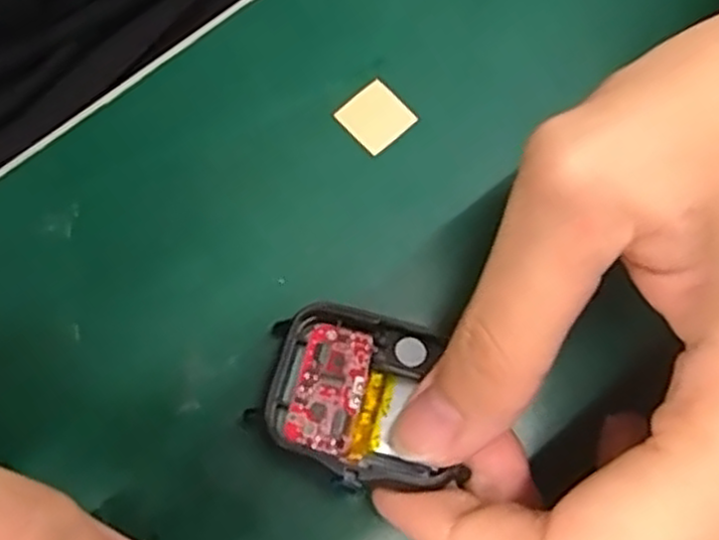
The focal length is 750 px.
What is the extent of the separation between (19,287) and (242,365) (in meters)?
0.06

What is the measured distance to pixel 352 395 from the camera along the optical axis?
0.17 metres

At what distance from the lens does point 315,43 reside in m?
0.20

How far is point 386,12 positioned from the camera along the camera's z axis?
198 millimetres

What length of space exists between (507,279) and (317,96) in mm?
80

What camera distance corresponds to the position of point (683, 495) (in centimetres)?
11.3

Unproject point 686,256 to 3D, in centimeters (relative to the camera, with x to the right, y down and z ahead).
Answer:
(5.5, -0.2, 12.7)

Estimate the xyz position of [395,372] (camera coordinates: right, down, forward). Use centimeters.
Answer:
(0.8, 2.3, 17.1)

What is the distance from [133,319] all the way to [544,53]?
122 mm

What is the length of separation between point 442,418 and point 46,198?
111 millimetres

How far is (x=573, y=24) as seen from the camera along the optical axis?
191mm

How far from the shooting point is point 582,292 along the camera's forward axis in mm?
137

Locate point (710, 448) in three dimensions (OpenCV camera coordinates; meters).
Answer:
(0.051, 0.026, 0.110)

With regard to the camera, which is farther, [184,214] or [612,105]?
[184,214]

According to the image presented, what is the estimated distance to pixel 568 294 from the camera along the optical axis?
0.445 feet

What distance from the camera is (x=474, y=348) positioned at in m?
0.15

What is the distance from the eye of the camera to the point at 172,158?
0.19m

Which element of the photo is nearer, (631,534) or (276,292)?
(631,534)

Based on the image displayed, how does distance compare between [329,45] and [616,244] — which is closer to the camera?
[616,244]

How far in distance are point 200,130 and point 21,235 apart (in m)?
0.05

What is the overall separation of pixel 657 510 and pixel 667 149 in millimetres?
59
